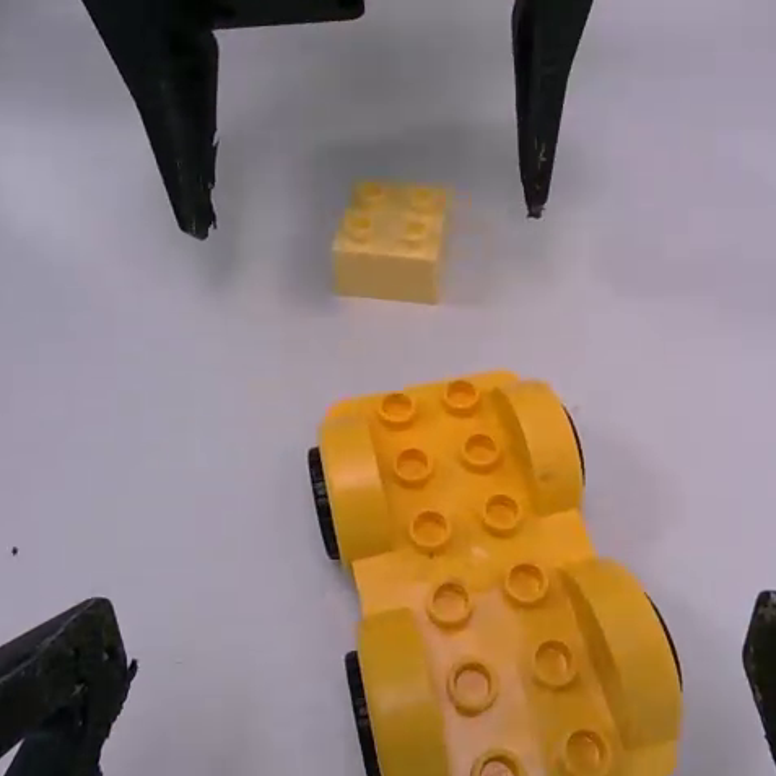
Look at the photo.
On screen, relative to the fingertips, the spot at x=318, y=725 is lower.
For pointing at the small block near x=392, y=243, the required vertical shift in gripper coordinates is up.
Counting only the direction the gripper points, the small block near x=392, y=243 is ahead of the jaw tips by 12.5 cm.
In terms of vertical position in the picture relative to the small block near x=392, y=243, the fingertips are further down.
